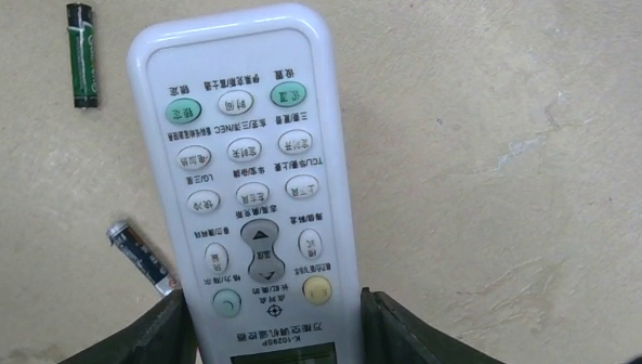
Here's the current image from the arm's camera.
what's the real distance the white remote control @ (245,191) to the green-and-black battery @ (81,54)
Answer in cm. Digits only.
12.6
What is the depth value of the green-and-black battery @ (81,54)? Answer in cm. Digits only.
19.4
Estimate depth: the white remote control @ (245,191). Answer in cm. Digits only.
11.6
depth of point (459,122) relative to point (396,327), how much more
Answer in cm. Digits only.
10.9
